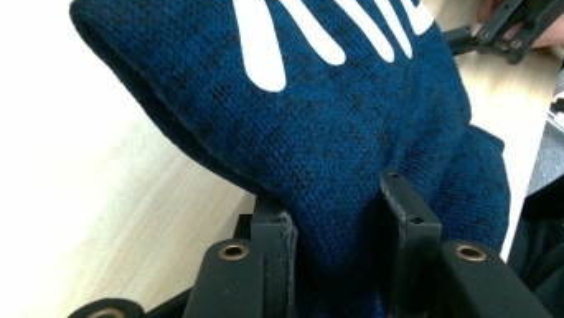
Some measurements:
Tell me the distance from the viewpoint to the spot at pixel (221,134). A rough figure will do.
about 8 cm

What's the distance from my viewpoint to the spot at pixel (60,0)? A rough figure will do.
about 23 cm

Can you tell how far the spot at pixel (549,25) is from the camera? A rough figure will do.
about 24 cm

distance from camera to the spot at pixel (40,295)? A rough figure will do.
about 18 cm

